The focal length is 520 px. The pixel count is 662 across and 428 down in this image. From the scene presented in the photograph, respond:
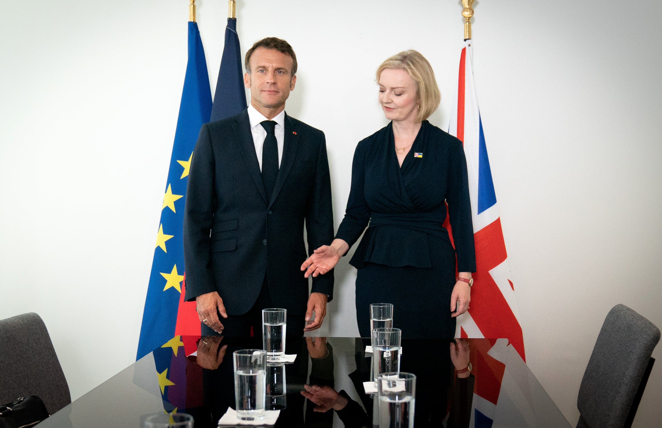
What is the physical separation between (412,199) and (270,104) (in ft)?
2.60

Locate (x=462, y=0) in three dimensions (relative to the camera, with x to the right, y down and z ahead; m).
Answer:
(0.76, -1.23, 3.00)

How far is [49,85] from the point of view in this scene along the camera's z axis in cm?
317

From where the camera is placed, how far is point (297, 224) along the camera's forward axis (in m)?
2.40

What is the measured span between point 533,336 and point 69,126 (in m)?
3.05

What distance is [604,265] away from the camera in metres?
3.04

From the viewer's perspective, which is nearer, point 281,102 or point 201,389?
point 201,389

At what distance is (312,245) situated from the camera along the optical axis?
97.4 inches

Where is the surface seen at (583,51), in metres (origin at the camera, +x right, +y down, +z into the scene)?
(1.48, -0.95, 3.05)

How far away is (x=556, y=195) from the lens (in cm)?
306

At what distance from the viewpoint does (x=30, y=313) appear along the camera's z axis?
176cm

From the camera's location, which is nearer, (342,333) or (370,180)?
(370,180)

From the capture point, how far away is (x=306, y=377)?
1.38m

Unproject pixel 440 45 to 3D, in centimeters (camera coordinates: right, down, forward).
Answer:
(65, -99, 308)

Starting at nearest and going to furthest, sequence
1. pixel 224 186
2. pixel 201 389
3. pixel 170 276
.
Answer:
pixel 201 389
pixel 224 186
pixel 170 276

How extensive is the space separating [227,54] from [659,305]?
2.89 m

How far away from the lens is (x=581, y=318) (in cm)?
306

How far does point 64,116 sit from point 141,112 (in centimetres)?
47

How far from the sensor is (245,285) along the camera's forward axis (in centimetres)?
224

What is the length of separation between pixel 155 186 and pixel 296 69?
3.72ft

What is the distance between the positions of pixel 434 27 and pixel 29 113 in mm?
2502

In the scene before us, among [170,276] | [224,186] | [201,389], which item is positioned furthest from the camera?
[170,276]

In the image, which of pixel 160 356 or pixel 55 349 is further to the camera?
pixel 55 349
